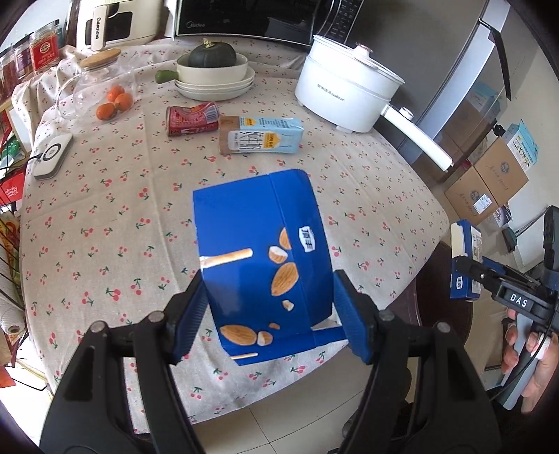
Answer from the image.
1. How wide does the blue almond-print carton at column 262, row 246 measure?
about 66 mm
2. Checking: how far is the crushed red can from my camera right now?
about 286 mm
3. distance from camera to the white electric pot?
about 349 mm
4. Find the distance between the blue almond-print carton at column 262, row 246 and the camera.
about 105 mm
